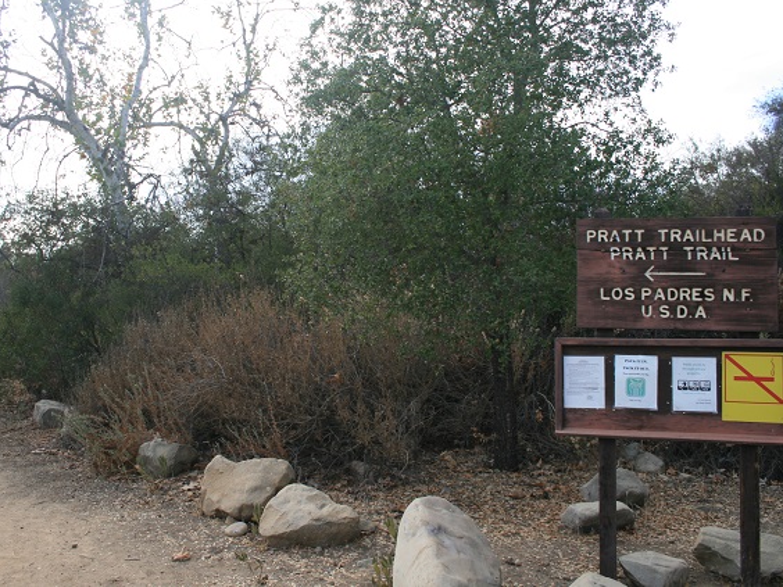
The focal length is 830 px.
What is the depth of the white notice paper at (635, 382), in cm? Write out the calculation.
Edge pixels: (635, 355), (635, 409)
Physical size ≈ 33.4 cm
Size in the image = 409 − 355 = 54 px
Depth = focal length × physical size ÷ size in the image = 830 × 33.4 ÷ 54 = 513.4 cm
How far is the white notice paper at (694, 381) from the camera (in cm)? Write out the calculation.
Edge pixels: (695, 356), (695, 413)
Physical size ≈ 34.0 cm
Size in the image = 413 − 356 = 57 px
Depth = focal length × physical size ÷ size in the image = 830 × 34.0 ÷ 57 = 495.1 cm
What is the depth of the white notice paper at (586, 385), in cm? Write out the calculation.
Edge pixels: (584, 355), (584, 408)
Physical size ≈ 33.6 cm
Size in the image = 408 − 355 = 53 px
Depth = focal length × physical size ÷ size in the image = 830 × 33.6 ÷ 53 = 526.2 cm
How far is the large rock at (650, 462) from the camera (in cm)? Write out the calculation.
Edge pixels: (632, 463), (664, 463)
Physical size ≈ 31.4 cm
Size in the image = 664 − 632 = 32 px
Depth = focal length × physical size ÷ size in the image = 830 × 31.4 ÷ 32 = 814.4 cm
